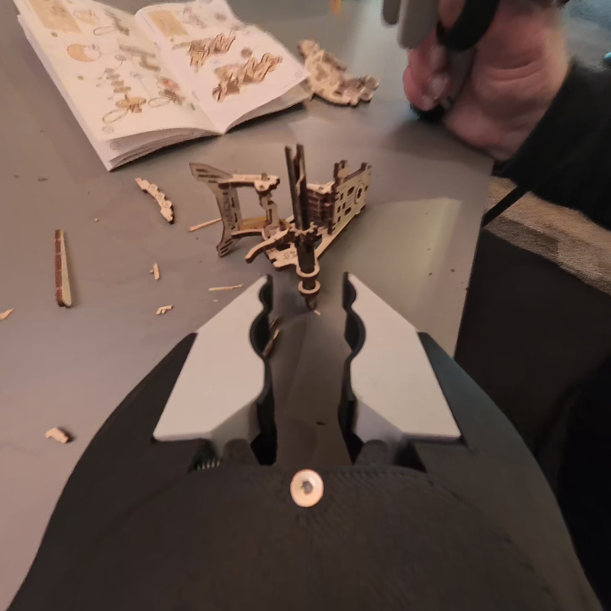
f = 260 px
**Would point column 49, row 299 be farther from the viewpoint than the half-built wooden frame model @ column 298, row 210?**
yes

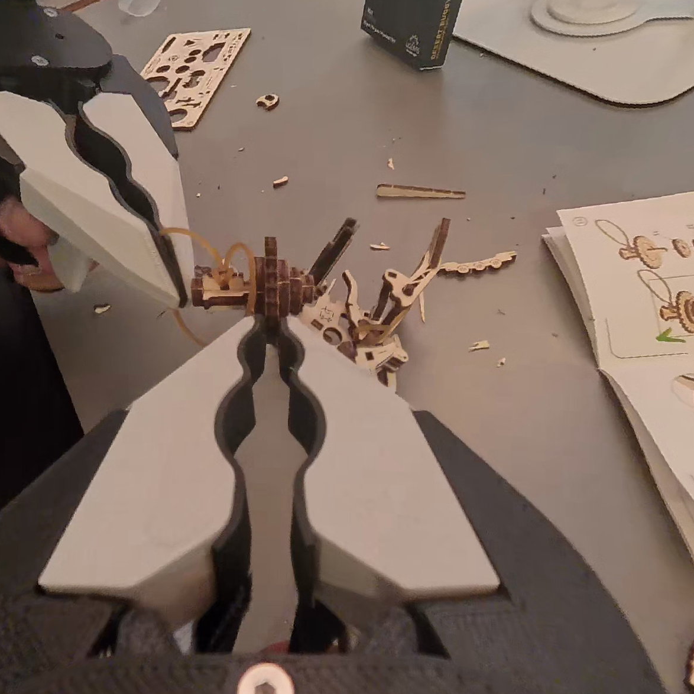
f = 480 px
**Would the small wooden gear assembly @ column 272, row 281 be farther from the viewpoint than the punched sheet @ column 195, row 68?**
no

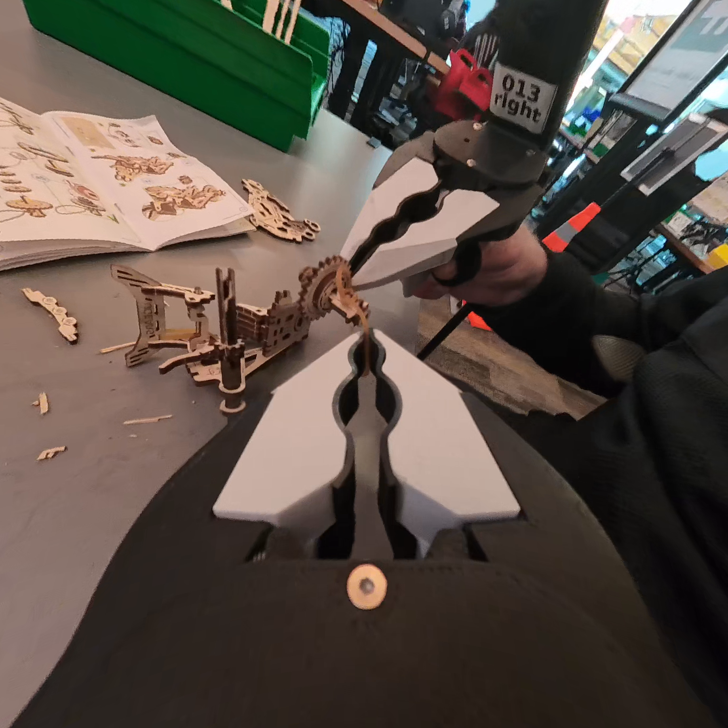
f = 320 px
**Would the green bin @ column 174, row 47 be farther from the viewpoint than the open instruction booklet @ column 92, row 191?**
yes

